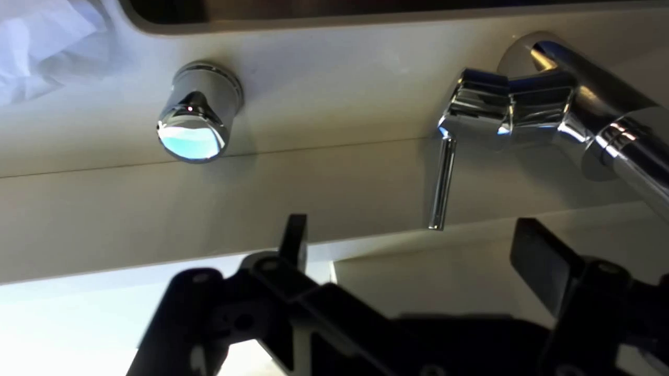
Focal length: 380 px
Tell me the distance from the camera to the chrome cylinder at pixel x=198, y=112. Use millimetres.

221

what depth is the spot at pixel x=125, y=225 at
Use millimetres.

253

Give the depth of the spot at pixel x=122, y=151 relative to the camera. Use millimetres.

288

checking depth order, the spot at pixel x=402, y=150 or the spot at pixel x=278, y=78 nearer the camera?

spot at pixel x=278, y=78

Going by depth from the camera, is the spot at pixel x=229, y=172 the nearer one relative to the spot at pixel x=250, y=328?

no

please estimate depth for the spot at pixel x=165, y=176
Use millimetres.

288

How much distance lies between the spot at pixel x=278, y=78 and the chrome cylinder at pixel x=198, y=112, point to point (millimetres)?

71

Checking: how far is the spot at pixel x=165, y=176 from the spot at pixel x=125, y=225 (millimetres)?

50

